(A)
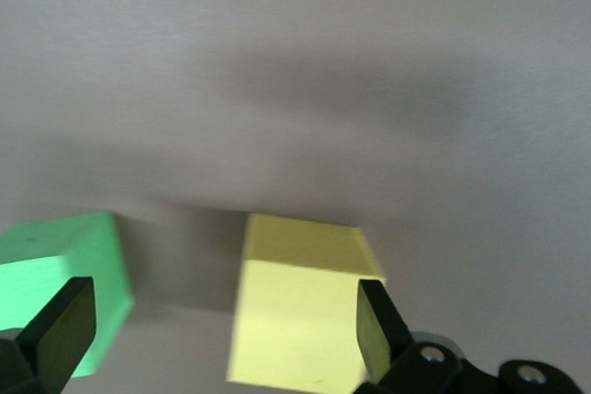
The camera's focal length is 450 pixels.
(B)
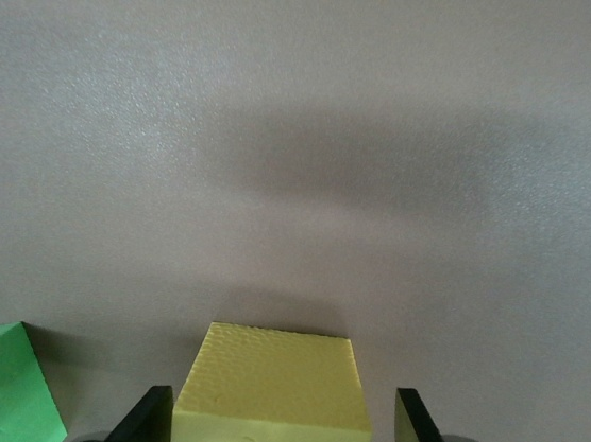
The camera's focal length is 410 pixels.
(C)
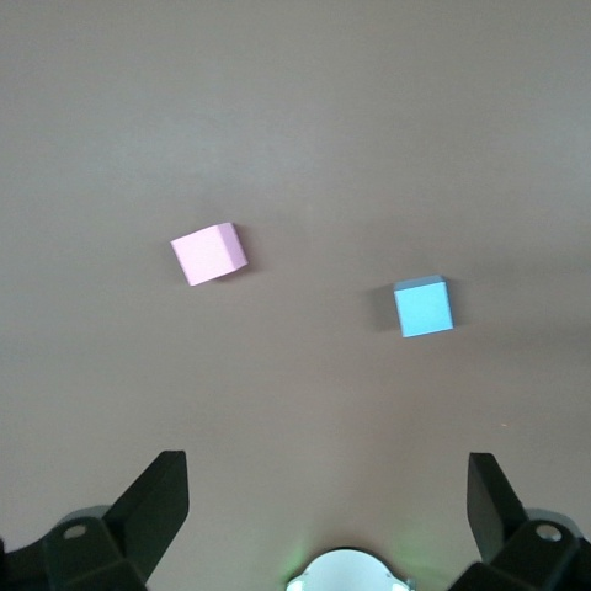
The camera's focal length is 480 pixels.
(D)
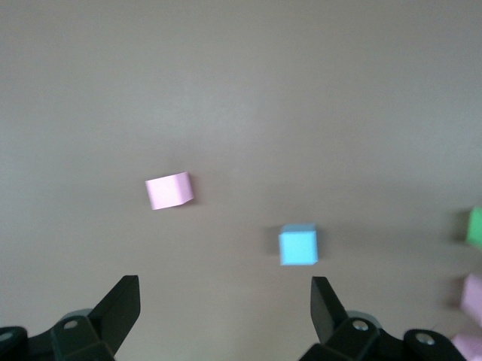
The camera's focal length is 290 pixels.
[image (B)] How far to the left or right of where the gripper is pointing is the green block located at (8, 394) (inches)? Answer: left by 4.3
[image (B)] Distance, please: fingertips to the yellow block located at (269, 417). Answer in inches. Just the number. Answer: 1.7
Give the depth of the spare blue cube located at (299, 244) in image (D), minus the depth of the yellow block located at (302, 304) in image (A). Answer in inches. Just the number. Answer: 13.3
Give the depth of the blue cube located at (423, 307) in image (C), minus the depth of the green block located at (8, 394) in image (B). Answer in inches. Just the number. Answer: 16.6
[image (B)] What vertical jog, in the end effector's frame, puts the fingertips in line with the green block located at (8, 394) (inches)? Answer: up by 0.3
